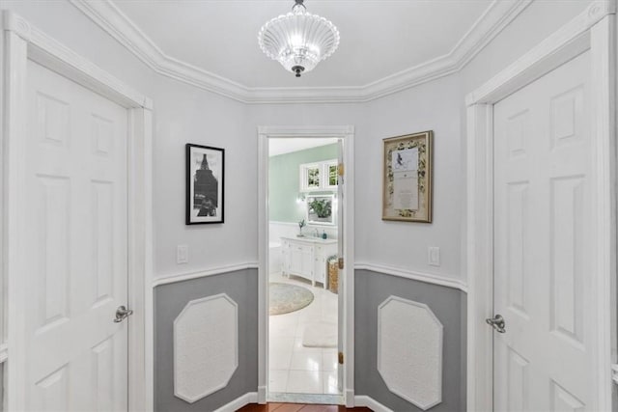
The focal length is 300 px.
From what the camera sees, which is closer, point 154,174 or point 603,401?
point 603,401

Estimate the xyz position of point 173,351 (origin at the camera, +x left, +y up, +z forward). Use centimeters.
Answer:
(87, -94, 193)

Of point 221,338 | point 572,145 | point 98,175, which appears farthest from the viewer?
point 221,338

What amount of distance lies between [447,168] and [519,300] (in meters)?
0.82

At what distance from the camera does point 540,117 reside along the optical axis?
125 centimetres

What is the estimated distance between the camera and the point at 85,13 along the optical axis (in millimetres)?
1280

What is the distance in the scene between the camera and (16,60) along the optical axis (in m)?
0.95

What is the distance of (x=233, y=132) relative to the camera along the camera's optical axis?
7.39 ft

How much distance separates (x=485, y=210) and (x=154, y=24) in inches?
76.7

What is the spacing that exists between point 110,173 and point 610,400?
2.15m

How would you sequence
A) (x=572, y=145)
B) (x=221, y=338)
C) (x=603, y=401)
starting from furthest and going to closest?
(x=221, y=338) > (x=572, y=145) > (x=603, y=401)

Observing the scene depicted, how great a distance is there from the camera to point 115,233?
1602mm

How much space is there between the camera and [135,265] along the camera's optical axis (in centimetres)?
169

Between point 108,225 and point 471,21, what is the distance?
2.09 metres

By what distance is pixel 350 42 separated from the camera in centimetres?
167

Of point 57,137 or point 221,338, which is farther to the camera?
point 221,338

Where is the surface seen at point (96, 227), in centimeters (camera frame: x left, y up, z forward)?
(104, -10, 147)

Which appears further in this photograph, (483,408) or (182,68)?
(182,68)

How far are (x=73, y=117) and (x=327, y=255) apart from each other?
432 cm

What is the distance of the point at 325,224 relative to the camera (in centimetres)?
567

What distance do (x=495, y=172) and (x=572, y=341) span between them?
2.67ft

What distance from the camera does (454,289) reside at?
183cm

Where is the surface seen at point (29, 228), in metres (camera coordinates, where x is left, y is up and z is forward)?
(1.05, -0.08, 1.13)
